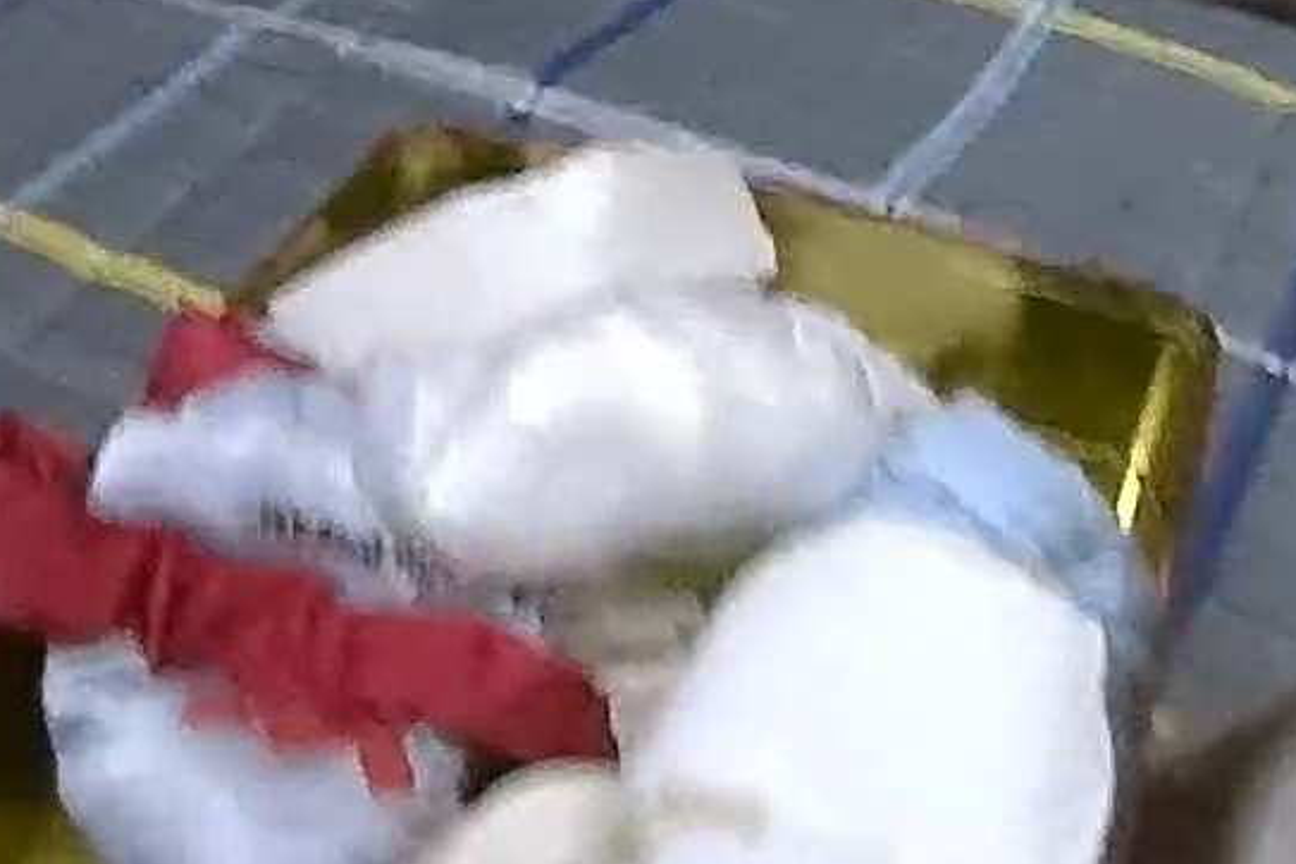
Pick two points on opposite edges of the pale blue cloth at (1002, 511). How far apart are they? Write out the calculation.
True span: about 4.7 cm
Endpoints: (881, 455), (1141, 575)
Span in pixels = sqrt((1141 - 881)^2 + (575 - 455)^2) = 286 px
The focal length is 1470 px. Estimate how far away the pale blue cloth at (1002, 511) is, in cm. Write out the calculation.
Depth = focal length * true span / span in pixels = 1470 * 4.7 / 286 = 24.2 cm
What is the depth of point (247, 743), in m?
0.198
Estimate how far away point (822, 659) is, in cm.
19.1
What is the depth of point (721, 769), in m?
0.181
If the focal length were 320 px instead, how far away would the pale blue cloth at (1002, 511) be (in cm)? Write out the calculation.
Depth = focal length * true span / span in pixels = 320 * 4.7 / 286 = 5.3 cm
